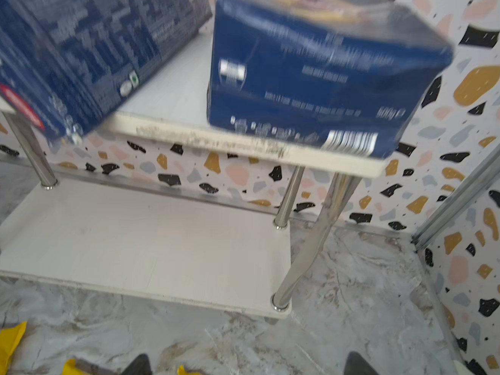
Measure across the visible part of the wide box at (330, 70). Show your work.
Actual size ≈ 12.7 cm
Edge pixels: (212, 55), (430, 83)
Apparent size = √((430 - 212)² + (83 - 55)²) = 220 px
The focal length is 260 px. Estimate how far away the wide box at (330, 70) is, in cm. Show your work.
Depth = focal length · actual size / apparent size = 260 · 12.7 / 220 = 15.0 cm
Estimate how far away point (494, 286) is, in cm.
48.5
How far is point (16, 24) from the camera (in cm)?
12.7
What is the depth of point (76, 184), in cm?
50.4
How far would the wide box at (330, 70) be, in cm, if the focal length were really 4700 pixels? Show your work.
Depth = focal length · actual size / apparent size = 4700 · 12.7 / 220 = 271.3 cm
